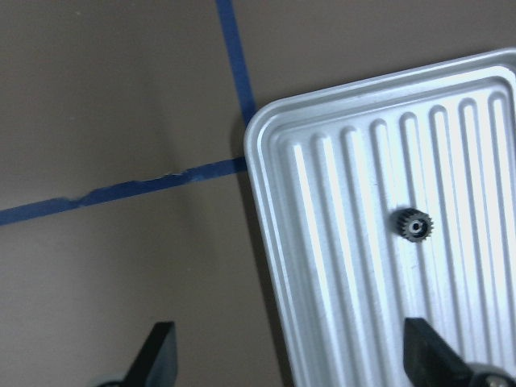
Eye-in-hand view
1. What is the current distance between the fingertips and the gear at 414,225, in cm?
14.0 cm
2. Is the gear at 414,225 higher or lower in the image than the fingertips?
higher
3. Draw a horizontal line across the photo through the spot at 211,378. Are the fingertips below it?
no
